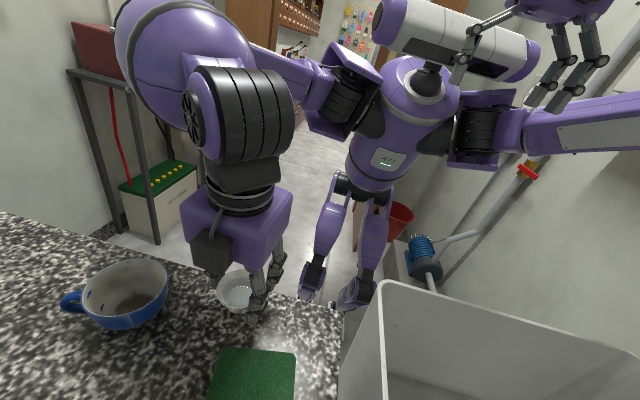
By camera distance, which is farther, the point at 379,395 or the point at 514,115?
the point at 514,115

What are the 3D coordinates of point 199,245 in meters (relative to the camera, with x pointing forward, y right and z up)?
(0.208, -0.104, -0.039)

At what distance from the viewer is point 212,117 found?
15.5 centimetres

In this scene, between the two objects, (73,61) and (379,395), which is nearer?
(379,395)

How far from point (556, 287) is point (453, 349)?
0.516 meters

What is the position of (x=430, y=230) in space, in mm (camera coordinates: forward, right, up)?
(1744, 804, -222)

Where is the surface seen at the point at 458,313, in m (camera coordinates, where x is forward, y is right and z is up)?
(0.507, 0.293, -0.240)

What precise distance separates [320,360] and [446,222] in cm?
147.4

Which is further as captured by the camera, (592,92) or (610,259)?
(592,92)

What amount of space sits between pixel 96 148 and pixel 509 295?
6.353 feet

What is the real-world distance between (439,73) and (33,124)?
1420mm

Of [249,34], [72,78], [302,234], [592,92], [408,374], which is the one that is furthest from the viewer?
[302,234]

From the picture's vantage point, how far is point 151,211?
4.275ft

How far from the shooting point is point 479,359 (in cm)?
56.6

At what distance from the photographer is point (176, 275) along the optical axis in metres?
0.396

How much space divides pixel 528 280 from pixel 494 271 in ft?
0.556

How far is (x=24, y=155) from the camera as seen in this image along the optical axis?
92.1 cm

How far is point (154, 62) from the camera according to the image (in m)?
0.193

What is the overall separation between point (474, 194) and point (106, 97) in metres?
1.976

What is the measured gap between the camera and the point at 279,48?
3.276 metres

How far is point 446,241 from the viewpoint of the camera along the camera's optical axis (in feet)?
4.029

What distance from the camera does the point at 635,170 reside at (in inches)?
26.35

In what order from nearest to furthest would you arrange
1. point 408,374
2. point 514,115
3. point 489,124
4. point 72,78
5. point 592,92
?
point 514,115, point 489,124, point 408,374, point 592,92, point 72,78
